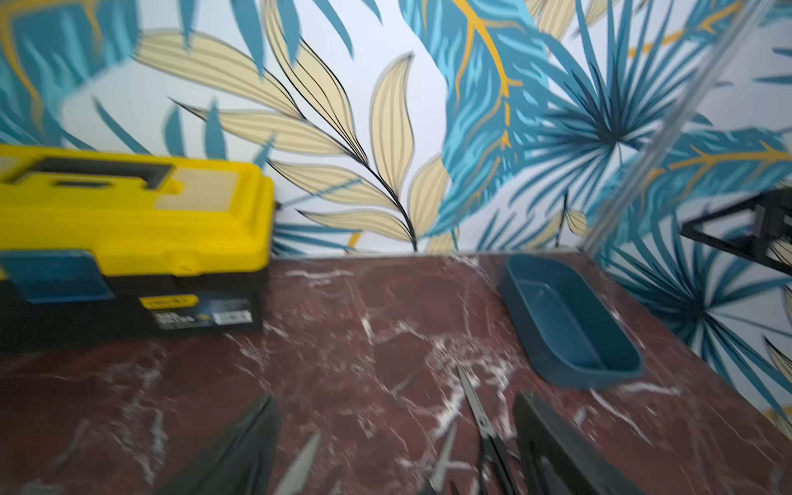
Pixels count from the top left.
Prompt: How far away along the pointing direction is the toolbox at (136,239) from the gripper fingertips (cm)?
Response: Around 18.4 cm

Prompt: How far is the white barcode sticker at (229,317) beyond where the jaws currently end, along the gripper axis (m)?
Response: Around 0.224 m

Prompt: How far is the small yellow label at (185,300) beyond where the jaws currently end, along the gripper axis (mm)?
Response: Around 204 mm

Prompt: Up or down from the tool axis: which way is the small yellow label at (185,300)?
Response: Down

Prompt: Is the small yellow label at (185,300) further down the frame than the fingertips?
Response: Nope

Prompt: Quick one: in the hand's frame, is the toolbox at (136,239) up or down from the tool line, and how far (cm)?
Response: Down: 3.0 cm

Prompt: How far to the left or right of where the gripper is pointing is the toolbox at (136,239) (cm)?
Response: Left: 25.6 cm

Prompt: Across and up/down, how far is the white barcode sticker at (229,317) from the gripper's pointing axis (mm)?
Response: Left: 219 mm, down: 155 mm

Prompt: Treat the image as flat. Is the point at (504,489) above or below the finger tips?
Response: Below

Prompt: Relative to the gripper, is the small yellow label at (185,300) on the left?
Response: Yep

